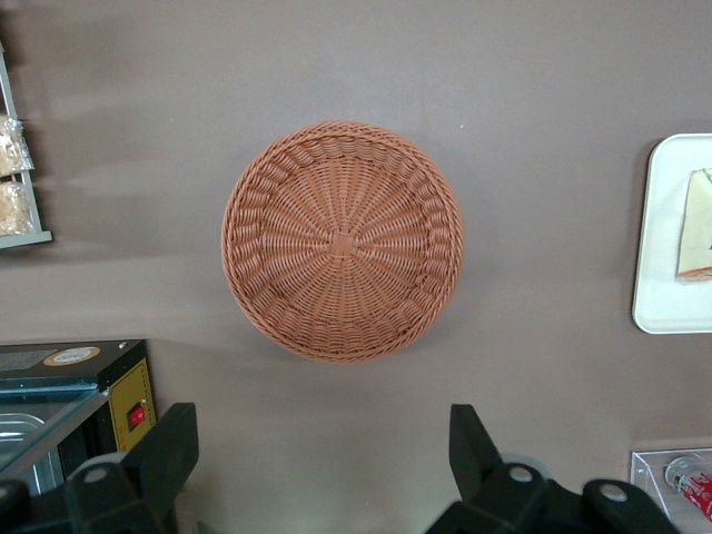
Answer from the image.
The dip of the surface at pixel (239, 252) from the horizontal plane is 57°.
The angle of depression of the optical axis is 79°.
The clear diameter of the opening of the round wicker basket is 27.4 cm.
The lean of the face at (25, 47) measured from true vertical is 90°.
